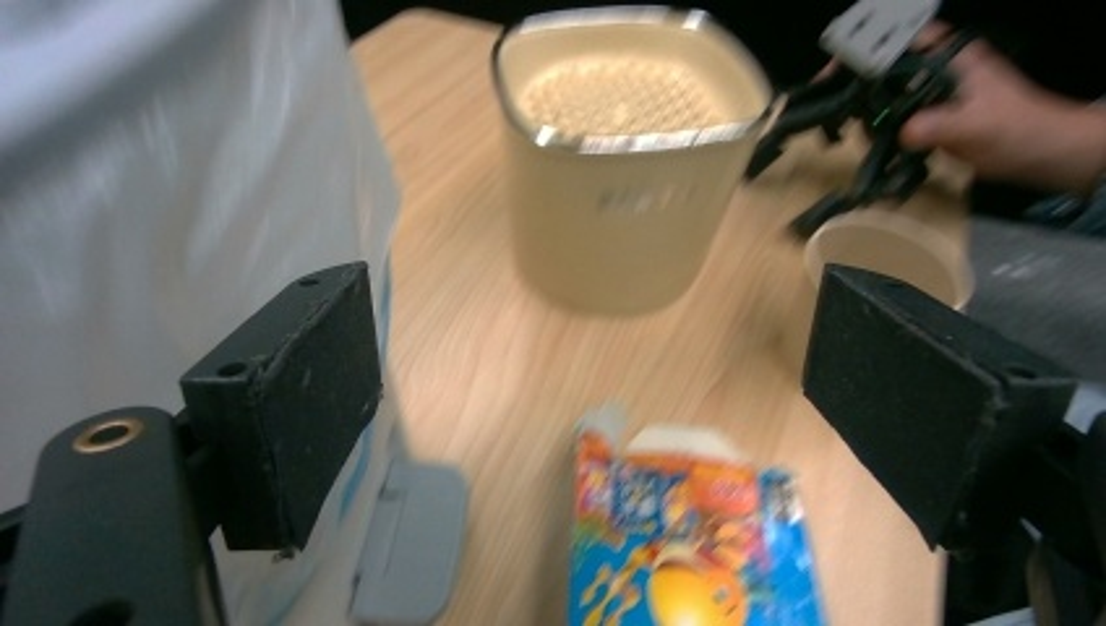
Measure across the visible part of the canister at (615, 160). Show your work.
Physical size: about 12.3 cm
Opposite edges: (510, 168), (750, 152)
Apparent size = sqrt((750 - 510)^2 + (168 - 152)^2) = 241 px
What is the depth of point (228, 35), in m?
0.088
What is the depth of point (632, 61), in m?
0.360
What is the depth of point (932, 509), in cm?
7.7
